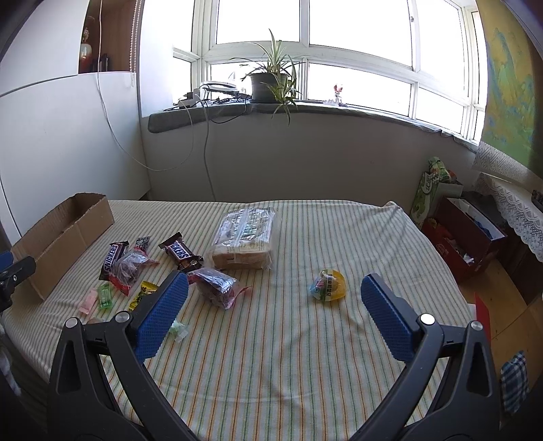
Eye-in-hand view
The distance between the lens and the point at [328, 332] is 186 mm.
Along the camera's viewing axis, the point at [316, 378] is 144 mm out.
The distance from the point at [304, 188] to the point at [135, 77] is 811 mm.
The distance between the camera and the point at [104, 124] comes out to 462 mm.
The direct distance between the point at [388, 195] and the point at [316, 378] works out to 809 mm.
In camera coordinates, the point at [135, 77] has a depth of 548 mm.
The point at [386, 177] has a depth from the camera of 741 mm.
